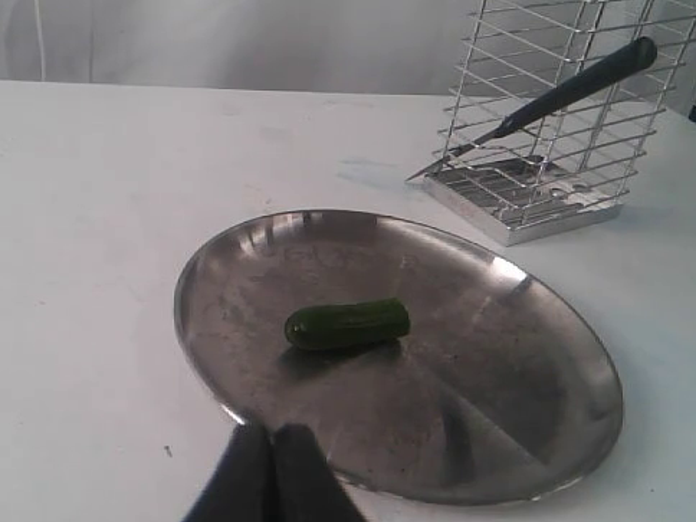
| the plate near (x=492, y=406) lateral position vs fingertips | right 124 millimeters |
| remaining TCP advance to the plate near (x=492, y=406) | 240 millimeters |
